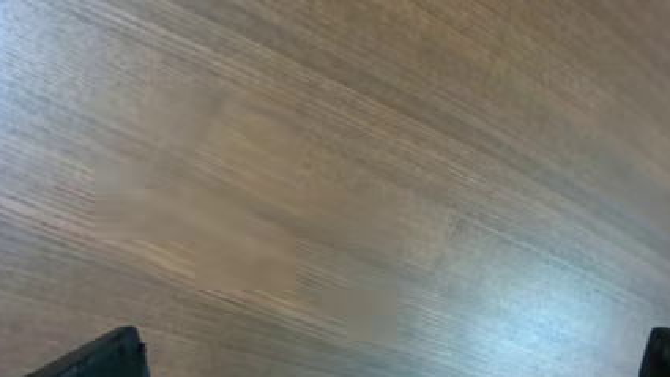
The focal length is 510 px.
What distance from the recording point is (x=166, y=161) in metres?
0.274

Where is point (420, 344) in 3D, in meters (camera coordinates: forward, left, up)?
(0.327, -0.055, -0.100)

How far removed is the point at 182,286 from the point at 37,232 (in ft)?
0.232

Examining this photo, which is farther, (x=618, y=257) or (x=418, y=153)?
(x=618, y=257)

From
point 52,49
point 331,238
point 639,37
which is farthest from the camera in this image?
point 639,37

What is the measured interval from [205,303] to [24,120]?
0.404ft

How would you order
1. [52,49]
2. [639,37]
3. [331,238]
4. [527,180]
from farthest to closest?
[639,37]
[527,180]
[331,238]
[52,49]

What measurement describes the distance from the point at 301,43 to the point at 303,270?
0.130m

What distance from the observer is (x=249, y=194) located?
0.946ft

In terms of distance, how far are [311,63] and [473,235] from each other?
0.504 feet

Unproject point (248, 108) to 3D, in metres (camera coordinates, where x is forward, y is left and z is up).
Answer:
(0.286, 0.046, 0.044)

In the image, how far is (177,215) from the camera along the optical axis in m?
0.277

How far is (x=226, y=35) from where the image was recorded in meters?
0.280

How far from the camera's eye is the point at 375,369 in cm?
31.7

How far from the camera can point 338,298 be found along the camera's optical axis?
30.8 centimetres

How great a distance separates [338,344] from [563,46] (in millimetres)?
260

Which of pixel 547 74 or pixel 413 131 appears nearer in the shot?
pixel 413 131

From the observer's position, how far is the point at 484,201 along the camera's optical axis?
338 mm

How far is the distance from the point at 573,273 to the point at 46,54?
1.165 ft

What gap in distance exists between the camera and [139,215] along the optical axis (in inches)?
10.68

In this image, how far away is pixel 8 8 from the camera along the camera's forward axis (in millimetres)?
250

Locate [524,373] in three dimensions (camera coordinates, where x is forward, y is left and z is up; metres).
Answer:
(0.355, -0.135, -0.132)

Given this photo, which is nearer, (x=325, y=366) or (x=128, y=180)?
(x=128, y=180)
